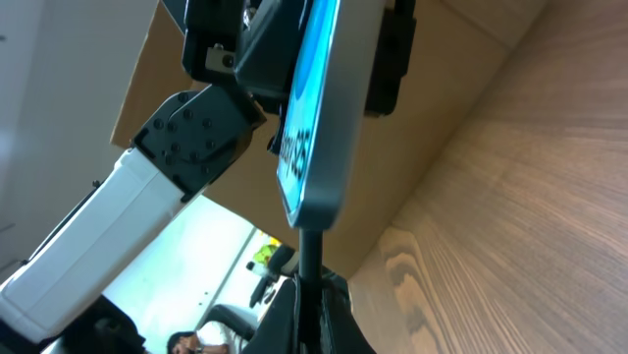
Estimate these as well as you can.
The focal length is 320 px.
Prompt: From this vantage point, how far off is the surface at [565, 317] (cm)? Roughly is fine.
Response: 32 centimetres

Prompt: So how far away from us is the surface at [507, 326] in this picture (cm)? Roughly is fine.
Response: 37 centimetres

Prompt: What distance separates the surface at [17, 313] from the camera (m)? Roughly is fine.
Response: 0.25 metres

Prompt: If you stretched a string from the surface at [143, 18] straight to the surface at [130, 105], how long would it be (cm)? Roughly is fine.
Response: 183 centimetres

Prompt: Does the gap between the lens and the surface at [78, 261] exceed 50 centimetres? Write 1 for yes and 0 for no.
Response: 0

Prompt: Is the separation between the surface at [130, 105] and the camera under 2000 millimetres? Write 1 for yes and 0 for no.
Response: 1

